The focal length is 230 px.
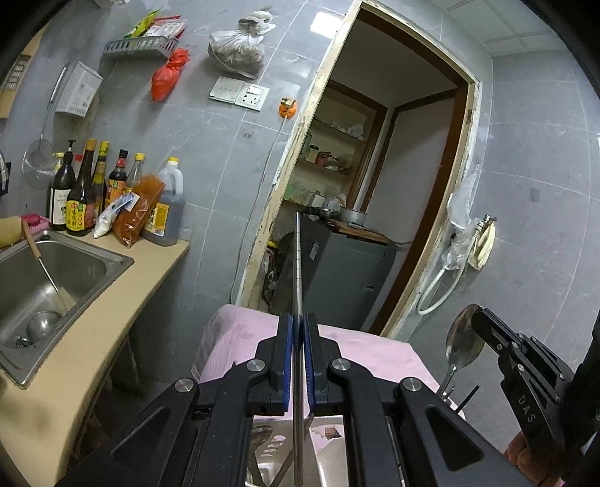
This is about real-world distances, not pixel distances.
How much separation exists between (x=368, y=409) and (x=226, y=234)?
2.317 feet

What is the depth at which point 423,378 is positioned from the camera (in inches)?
16.76

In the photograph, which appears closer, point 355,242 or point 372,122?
point 355,242

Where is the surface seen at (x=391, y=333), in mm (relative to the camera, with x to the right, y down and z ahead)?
(452, 348, 1006)

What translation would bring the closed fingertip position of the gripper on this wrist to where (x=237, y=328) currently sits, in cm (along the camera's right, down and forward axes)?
(-10.4, 8.4, 25.7)

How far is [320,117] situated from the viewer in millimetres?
1778

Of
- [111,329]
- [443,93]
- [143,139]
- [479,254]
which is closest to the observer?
[111,329]

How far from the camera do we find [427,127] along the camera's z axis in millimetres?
1197

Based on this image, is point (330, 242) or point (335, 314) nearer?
point (330, 242)

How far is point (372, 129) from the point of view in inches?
69.24

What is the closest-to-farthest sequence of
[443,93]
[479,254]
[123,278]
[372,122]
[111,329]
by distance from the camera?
1. [111,329]
2. [123,278]
3. [479,254]
4. [443,93]
5. [372,122]

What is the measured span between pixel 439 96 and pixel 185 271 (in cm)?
181.4

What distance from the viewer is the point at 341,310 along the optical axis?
133.6cm

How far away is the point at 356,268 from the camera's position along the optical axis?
125.2 cm

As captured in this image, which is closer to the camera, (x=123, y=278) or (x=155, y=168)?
(x=123, y=278)

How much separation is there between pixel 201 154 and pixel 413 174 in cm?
130.3

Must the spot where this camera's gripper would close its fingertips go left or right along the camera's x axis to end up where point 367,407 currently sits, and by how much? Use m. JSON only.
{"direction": "right", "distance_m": 0.020}

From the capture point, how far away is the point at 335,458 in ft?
0.59

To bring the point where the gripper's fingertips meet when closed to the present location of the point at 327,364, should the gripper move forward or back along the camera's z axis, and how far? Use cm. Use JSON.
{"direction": "back", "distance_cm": 5.3}

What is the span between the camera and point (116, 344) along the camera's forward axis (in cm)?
24.2

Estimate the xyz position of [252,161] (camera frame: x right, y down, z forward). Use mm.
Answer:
(-132, -301, 639)

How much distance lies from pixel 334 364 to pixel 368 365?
1.339ft

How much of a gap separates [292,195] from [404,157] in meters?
0.98

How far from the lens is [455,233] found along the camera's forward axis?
806mm

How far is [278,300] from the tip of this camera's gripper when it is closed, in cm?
153.1

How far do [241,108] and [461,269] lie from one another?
0.97 metres

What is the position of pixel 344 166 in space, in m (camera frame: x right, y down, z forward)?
(0.436, -0.862, 1.954)
